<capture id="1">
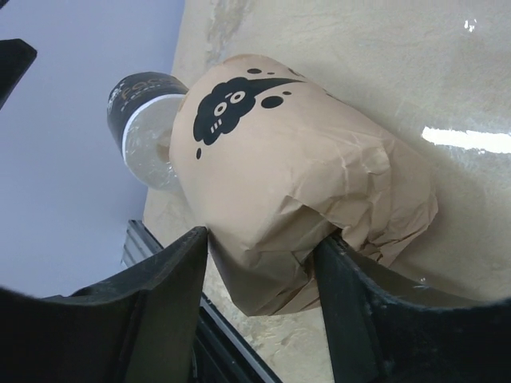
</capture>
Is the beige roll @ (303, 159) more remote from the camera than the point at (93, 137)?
no
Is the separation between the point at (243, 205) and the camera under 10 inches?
yes
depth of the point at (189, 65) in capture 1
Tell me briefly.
About 16.7 inches from the camera.
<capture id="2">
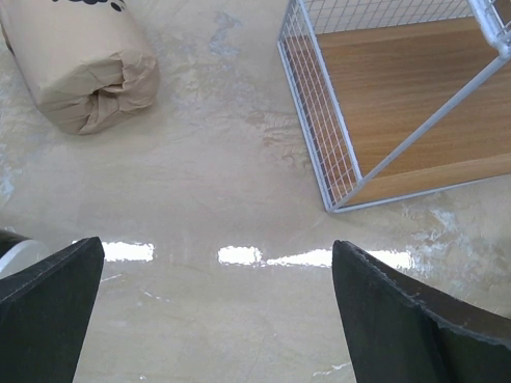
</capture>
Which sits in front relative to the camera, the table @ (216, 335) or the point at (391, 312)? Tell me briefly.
The point at (391, 312) sits closer.
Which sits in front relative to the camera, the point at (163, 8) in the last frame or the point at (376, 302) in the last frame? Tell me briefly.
The point at (376, 302) in the last frame is closer to the camera.
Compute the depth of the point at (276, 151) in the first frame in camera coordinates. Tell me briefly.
I'd estimate 4.6 inches.
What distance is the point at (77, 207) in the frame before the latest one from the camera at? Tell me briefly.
19.3 inches from the camera.
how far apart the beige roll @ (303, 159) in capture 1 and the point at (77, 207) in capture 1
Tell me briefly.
Looks like 19.2 inches.
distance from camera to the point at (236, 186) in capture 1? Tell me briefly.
About 5.0 inches from the camera.
